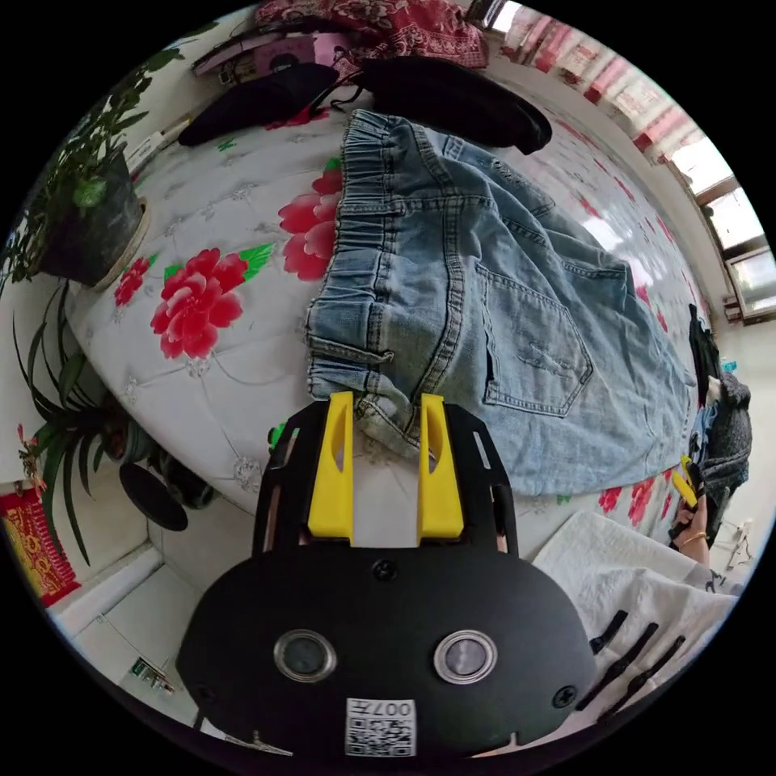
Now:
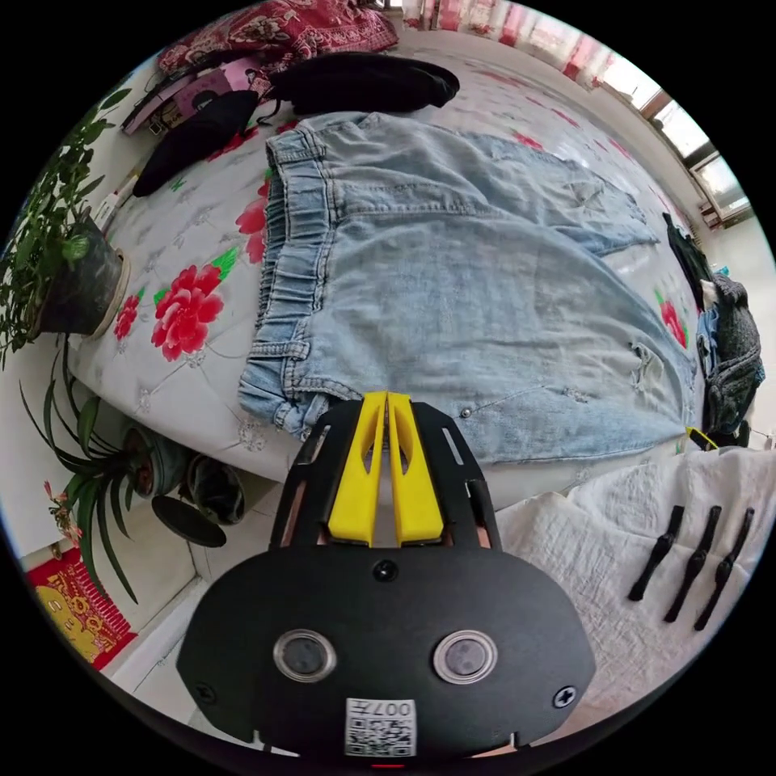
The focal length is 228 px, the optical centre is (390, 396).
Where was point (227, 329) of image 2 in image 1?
[241, 344]
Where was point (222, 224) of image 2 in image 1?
[262, 209]
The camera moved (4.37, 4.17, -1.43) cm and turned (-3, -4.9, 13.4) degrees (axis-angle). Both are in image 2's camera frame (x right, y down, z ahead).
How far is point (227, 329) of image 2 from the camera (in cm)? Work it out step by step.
Same point in image 1: (241, 344)
Lens distortion: too large to triangulate
Depth by eye ≈ 18.2 cm
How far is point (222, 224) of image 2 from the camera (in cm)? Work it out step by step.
Same point in image 1: (262, 209)
Lens distortion: too large to triangulate
Depth by eye ≈ 18.4 cm
